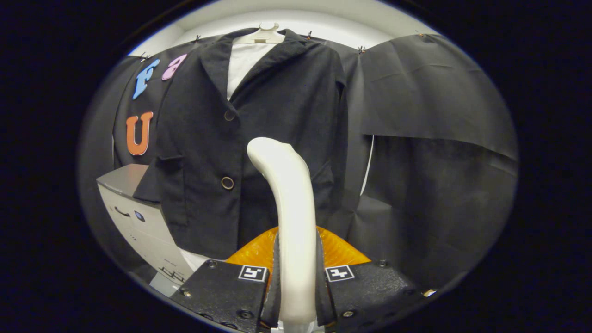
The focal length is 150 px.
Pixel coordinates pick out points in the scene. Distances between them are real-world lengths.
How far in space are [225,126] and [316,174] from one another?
17.5 cm

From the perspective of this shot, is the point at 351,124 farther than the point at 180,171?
Yes

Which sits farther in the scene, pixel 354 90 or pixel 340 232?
pixel 340 232

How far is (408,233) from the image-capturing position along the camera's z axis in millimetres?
510

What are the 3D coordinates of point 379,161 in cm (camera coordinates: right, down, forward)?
(42.7, -4.2, 72.3)

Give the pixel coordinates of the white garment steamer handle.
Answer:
[289,208]

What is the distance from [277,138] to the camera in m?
0.23

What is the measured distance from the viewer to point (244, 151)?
0.22 meters

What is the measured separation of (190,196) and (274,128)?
0.20m

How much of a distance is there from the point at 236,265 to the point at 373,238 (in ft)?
2.90

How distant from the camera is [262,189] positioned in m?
0.23

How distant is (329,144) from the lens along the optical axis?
10.39 inches

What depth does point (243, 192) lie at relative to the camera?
22.9 cm

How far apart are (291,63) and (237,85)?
11.3 centimetres

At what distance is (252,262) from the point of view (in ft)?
0.24

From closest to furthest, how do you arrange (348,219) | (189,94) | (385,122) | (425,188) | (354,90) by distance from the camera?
(189,94) → (425,188) → (385,122) → (354,90) → (348,219)

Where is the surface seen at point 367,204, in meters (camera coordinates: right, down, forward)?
(0.389, 0.238, 0.778)

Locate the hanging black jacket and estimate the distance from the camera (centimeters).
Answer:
[271,114], 22.7 centimeters

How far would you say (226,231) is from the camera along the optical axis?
22.1 centimetres
